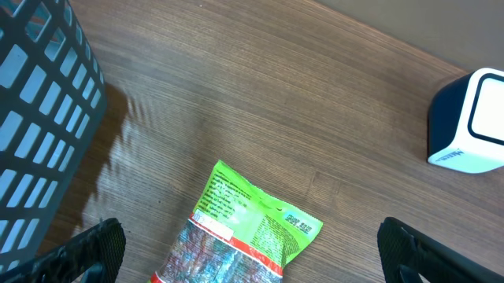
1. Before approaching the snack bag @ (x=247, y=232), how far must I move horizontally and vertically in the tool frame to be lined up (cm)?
left 0.4 cm and down 13.2 cm
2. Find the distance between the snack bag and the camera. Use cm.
27.0 cm
